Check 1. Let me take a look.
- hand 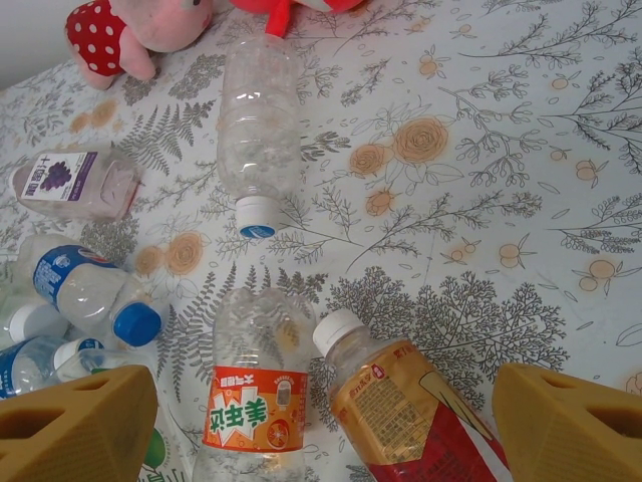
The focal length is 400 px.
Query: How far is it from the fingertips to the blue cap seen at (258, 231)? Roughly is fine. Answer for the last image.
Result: 8 in
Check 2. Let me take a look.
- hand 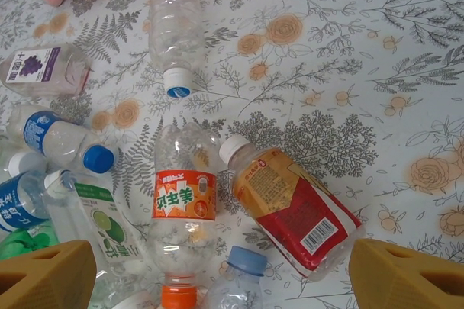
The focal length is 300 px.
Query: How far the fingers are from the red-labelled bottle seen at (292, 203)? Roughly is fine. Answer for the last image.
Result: 5 in
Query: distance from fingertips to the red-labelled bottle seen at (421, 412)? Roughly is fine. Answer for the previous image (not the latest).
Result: 4 in
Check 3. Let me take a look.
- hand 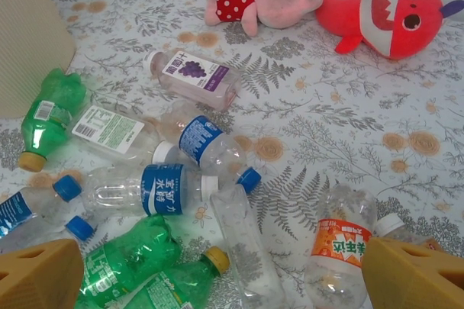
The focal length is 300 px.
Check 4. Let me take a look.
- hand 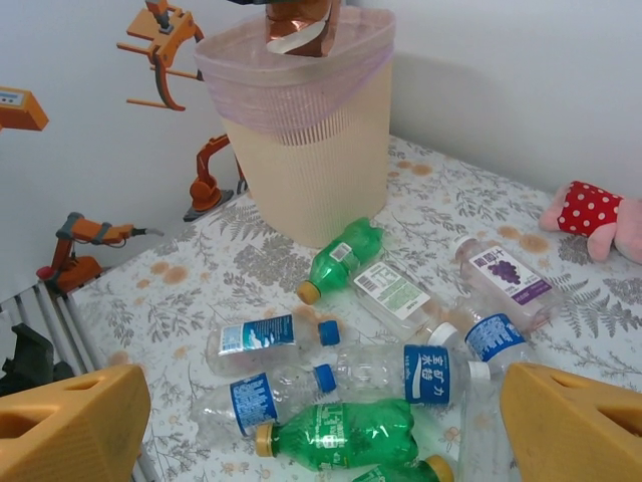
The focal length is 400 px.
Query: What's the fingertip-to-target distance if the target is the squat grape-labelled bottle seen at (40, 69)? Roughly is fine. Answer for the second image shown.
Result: 17 in
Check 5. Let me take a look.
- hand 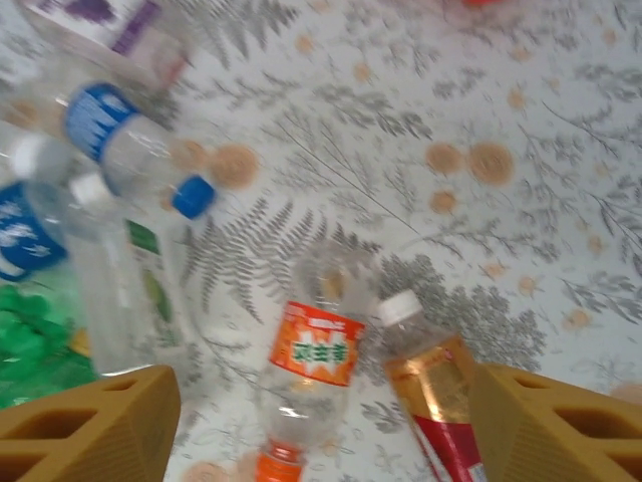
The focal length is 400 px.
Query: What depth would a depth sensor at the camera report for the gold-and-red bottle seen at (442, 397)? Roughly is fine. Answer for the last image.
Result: 9 in
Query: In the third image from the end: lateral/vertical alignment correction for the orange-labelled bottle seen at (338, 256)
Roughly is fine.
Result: 5 in right and 6 in down
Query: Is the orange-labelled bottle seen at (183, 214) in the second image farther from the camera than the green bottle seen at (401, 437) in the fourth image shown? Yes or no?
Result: no
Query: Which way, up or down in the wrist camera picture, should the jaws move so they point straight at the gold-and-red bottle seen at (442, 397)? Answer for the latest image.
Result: down
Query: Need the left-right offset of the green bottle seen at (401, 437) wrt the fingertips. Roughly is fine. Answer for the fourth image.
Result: 3 in right
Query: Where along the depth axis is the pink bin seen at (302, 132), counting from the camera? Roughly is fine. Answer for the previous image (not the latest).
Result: 19 in
